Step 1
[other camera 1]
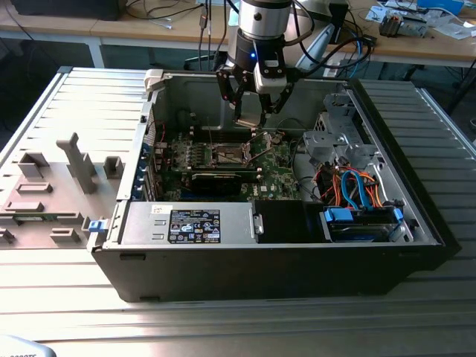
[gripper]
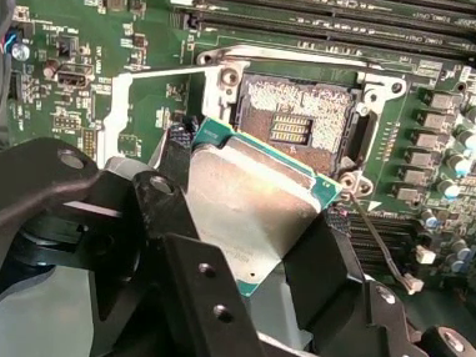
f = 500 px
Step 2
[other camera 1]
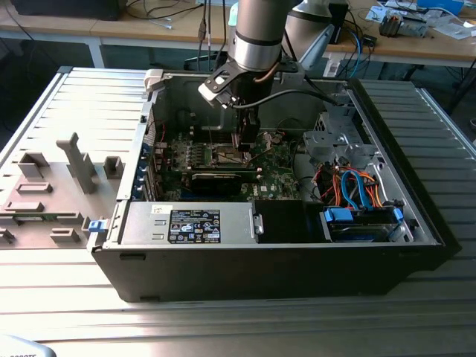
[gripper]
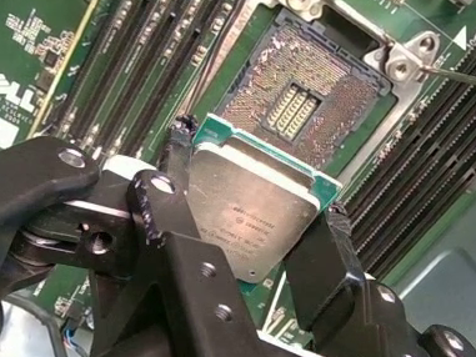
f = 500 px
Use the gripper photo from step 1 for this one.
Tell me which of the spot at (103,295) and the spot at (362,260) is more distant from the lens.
Looks like the spot at (362,260).
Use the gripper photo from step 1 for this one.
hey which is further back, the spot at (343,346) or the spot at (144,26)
The farther one is the spot at (144,26).
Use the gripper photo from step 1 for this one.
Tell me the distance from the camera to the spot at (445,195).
Depth: 27.0 cm.
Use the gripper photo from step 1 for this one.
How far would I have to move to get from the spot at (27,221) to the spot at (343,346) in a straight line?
I'd say 7.3 cm.
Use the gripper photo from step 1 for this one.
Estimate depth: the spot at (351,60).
It's 24.2 cm away.
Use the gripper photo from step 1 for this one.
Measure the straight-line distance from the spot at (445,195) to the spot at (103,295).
About 21.6 cm, straight-line.
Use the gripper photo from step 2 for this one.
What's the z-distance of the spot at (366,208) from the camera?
Approximately 21.6 cm.
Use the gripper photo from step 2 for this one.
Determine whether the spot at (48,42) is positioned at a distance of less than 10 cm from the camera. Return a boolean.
False
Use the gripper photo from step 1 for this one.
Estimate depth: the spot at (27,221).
Estimated at 10.1 cm.
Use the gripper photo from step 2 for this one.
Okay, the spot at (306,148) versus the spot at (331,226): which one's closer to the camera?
That's the spot at (331,226).
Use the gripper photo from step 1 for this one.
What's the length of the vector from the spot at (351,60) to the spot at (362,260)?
Roughly 11.9 cm in a straight line.
